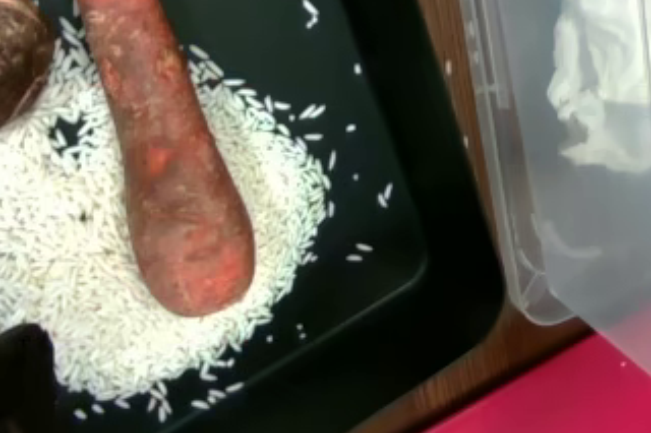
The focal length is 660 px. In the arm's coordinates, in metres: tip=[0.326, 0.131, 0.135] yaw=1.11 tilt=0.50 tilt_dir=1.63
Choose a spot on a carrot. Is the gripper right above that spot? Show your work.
Carrot: pixel (190, 224)
Where the gripper would land: (212, 165)
Error right in the picture: about -0.008 m
Error up in the picture: about -0.015 m
Picture right, in the arm's axes = (cos(yaw), sin(yaw)) = (cos(1.11), sin(1.11)) = (0.445, 0.896)
Picture up, in the arm's axes = (-sin(yaw), cos(yaw)) = (-0.896, 0.445)
Move = error right * picture right + error up * picture up = -0.008 * (0.445, 0.896) + (-0.015) * (-0.896, 0.445) = (0.010, -0.014) m
Goal = tip + move = (0.326, 0.131) + (0.010, -0.014) = (0.336, 0.117) m
Length of the move = sqrt(0.010^2 + (-0.014)^2) = 0.017 m
Lined up (within 0.02 m)? 0.017 < 0.02, so yes
